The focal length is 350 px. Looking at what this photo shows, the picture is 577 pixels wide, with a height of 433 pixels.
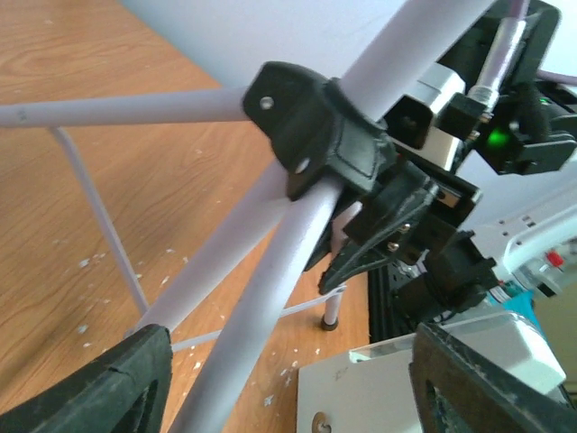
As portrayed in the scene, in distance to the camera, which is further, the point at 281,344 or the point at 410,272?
the point at 410,272

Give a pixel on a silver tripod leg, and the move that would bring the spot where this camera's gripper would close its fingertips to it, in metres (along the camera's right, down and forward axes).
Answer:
(261, 307), offset (-0.009, -0.008, 0.012)

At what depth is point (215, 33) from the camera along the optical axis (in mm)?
670

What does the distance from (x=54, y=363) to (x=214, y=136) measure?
382 mm

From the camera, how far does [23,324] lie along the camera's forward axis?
0.23 meters

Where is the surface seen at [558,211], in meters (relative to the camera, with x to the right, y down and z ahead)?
(0.326, -0.007, 0.416)

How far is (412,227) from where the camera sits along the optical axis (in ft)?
0.74

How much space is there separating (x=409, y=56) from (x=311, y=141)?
1.56 inches

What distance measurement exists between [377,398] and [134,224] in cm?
26.2

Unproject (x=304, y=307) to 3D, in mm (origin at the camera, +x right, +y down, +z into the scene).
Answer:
(22, 105, 414)

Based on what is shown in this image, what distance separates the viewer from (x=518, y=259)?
43.7 cm

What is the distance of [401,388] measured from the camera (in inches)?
10.07

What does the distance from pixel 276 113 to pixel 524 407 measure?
10.4 centimetres

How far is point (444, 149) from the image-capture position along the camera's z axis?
20.7cm

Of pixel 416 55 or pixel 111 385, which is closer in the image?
pixel 111 385

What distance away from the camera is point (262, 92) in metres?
0.13

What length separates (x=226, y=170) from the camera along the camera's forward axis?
0.50 metres

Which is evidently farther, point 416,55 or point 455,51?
point 455,51
